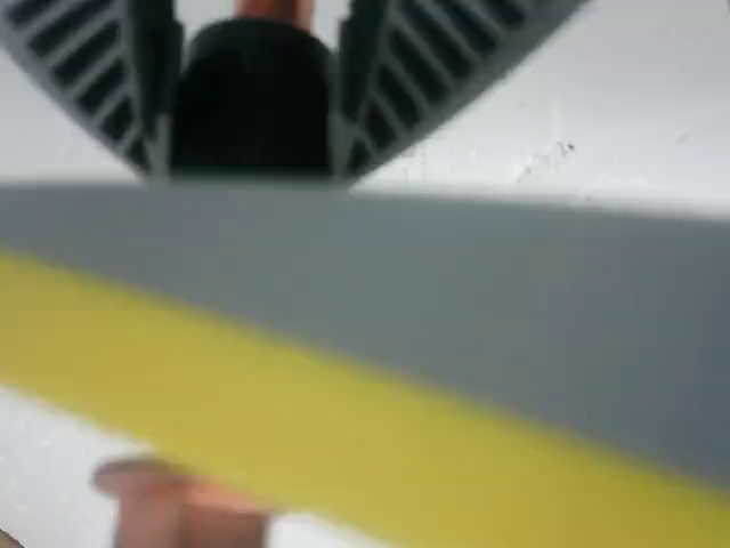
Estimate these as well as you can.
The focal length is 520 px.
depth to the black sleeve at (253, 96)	8.6 cm
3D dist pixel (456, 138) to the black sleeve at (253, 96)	33.7 cm
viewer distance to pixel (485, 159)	39.9 cm
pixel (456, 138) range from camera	40.2 cm
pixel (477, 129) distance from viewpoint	39.7 cm
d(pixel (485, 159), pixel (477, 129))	2.3 cm
